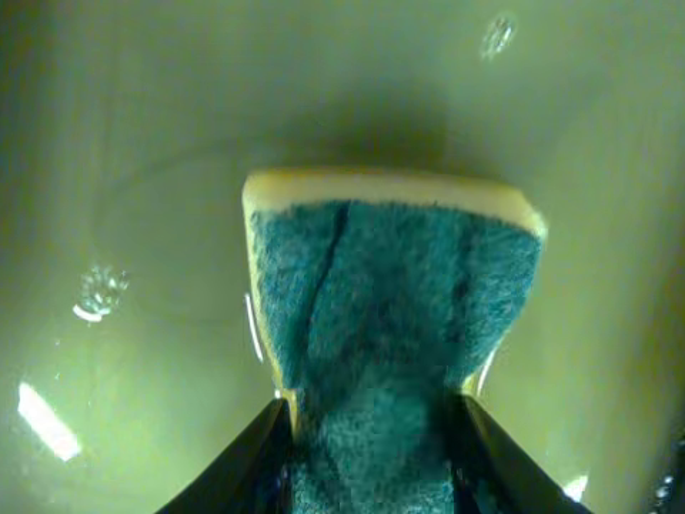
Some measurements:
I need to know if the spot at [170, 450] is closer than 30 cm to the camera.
Yes.
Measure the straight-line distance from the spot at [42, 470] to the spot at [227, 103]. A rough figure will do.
11 cm.
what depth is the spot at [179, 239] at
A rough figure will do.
11 cm.
